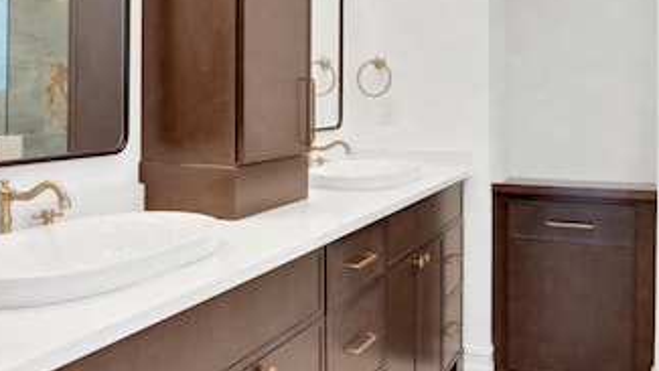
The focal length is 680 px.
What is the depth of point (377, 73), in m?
3.033
